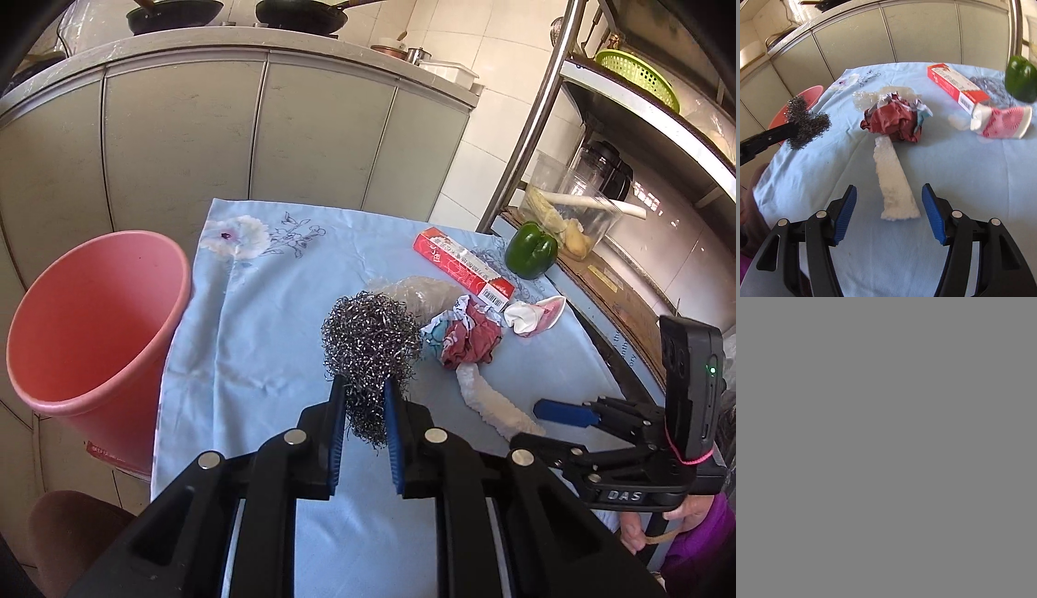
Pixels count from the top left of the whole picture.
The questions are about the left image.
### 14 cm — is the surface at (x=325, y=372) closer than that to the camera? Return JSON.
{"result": false}

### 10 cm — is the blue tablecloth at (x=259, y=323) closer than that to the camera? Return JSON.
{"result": false}

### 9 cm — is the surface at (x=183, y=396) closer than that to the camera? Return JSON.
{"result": false}

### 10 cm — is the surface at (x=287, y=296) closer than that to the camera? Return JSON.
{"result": false}

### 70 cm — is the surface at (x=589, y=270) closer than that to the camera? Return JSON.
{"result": true}

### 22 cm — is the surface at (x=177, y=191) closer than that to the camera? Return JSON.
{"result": false}

